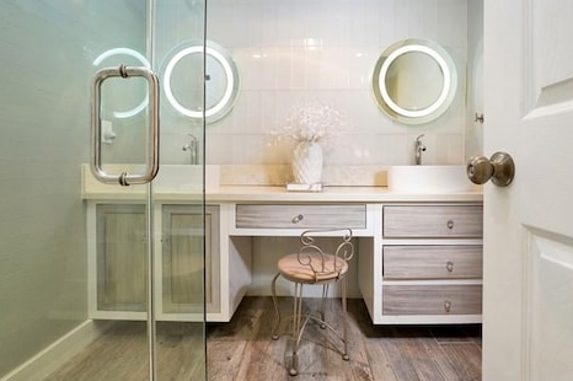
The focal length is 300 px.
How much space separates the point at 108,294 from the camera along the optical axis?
54.8 inches

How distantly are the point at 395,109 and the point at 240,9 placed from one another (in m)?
1.26

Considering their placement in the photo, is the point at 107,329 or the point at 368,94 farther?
the point at 368,94

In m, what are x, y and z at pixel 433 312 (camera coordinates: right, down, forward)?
(0.76, 0.62, 1.52)

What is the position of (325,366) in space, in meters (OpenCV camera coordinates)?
(0.19, 0.79, 1.40)

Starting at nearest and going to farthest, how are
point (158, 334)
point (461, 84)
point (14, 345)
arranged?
point (158, 334) < point (14, 345) < point (461, 84)

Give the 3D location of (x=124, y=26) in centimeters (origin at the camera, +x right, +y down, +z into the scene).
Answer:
(-66, -68, 124)

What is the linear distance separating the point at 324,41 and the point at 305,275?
1.53 m

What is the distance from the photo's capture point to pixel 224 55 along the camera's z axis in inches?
78.6

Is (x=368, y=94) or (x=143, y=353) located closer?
(x=143, y=353)

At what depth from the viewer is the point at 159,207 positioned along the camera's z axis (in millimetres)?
1129

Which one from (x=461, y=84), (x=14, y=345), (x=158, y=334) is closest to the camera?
(x=158, y=334)

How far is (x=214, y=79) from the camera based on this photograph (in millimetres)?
1999

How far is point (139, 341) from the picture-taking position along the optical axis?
1.22m

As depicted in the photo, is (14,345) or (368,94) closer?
(14,345)

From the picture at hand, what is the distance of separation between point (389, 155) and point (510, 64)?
1531 mm

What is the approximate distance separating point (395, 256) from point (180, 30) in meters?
1.40

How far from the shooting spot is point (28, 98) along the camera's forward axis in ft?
4.19

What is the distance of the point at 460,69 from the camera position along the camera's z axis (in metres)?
1.87

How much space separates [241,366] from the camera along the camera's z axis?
1437mm

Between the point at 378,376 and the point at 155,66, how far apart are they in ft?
5.10

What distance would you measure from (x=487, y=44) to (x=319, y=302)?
1776mm

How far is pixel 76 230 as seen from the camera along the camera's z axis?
55.8 inches
